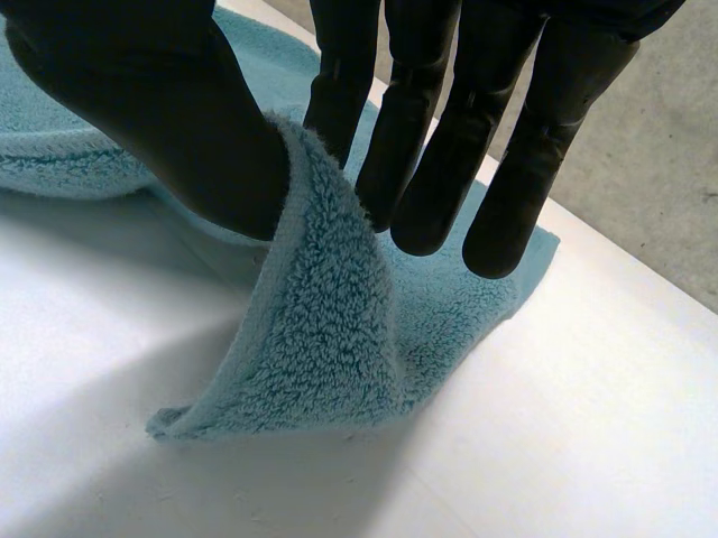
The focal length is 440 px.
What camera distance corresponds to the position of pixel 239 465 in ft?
0.459

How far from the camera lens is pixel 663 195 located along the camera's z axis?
547 millimetres

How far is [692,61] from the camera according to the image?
0.500m

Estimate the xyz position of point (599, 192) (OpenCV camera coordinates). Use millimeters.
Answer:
(326, -98, 585)

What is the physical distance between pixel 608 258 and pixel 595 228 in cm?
9.3

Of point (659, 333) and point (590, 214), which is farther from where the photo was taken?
point (590, 214)

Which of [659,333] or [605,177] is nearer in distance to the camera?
[659,333]

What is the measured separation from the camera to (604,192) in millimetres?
582

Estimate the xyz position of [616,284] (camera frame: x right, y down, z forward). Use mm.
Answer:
(274, 20, 460)

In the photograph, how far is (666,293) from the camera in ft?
1.713

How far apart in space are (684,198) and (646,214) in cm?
4.3

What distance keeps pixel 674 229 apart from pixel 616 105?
0.563 feet

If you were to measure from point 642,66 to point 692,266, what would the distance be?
254mm

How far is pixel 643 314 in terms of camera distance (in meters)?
0.430

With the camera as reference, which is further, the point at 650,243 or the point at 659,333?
the point at 650,243

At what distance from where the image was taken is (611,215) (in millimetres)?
584

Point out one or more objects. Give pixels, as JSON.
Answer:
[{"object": "table", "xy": [504, 447]}]

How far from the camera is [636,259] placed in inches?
22.48
